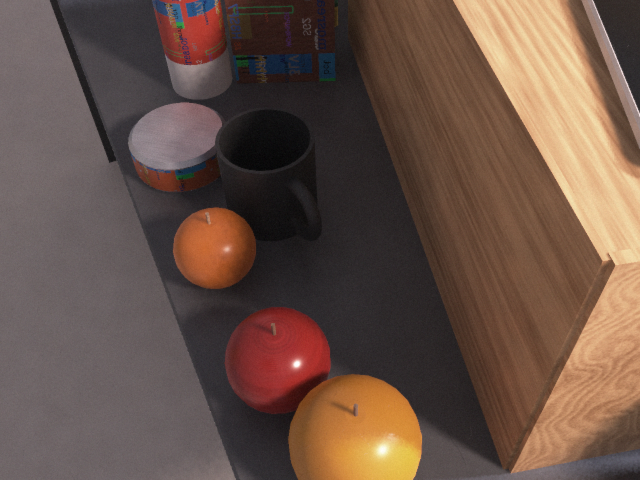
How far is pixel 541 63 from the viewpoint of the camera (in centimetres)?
33.4

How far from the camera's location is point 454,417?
17.17 inches

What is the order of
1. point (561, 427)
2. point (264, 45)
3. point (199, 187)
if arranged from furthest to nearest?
point (264, 45) → point (199, 187) → point (561, 427)

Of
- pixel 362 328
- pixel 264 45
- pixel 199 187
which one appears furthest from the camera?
pixel 264 45

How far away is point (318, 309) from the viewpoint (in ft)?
1.618

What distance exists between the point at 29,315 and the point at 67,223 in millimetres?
253

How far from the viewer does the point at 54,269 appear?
4.793 feet

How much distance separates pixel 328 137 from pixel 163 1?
185mm

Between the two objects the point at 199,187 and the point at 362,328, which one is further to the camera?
the point at 199,187

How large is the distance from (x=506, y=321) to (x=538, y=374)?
0.134 ft

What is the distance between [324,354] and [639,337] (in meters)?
0.184

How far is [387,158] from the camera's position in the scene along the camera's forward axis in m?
0.594

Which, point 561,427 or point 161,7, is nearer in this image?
point 561,427

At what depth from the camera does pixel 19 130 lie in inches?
69.42

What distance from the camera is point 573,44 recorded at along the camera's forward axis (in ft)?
1.128

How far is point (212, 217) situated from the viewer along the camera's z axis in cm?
48.0

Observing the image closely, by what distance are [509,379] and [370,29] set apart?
0.350 m

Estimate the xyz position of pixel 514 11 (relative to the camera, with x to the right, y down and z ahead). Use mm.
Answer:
(106, -124, 365)

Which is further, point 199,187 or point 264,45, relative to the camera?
point 264,45

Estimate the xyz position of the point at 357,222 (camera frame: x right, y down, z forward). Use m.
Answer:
(0.031, -0.014, 0.547)

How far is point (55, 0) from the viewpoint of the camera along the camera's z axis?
1340 millimetres

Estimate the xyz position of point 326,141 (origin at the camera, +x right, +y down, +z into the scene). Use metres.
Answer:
(0.006, -0.090, 0.611)

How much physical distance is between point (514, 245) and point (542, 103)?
0.234 feet
